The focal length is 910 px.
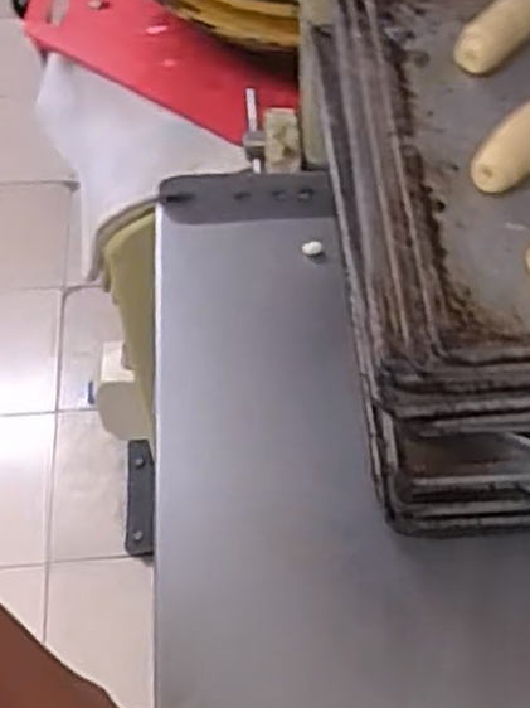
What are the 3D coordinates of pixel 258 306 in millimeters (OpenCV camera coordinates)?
(-4, -35, 729)

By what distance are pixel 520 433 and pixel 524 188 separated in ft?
0.469

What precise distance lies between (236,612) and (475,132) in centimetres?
32.2

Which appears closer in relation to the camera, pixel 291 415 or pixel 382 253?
pixel 382 253

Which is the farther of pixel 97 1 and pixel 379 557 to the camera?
pixel 97 1

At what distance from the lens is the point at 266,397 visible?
2.156 feet

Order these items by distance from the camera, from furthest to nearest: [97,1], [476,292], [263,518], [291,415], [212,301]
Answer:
[97,1]
[212,301]
[291,415]
[263,518]
[476,292]

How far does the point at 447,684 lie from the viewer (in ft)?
1.704

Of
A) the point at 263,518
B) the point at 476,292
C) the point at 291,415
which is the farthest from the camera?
the point at 291,415

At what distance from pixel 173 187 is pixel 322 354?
212 millimetres

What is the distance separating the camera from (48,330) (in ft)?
6.058

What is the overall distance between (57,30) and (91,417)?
2.528 feet

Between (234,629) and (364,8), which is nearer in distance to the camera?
(234,629)

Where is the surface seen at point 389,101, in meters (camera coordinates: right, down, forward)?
(0.077, -0.152, 0.576)

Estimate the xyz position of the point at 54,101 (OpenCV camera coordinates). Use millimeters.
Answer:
(-240, -288, 1136)

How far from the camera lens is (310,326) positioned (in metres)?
0.698

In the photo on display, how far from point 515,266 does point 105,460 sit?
1176mm

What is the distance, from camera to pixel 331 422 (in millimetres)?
624

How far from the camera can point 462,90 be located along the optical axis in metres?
0.594

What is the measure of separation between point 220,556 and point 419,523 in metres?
0.127

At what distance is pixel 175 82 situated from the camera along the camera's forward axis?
95.1cm

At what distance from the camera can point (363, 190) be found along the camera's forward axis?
54.7cm

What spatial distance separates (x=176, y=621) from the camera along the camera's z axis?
545 mm
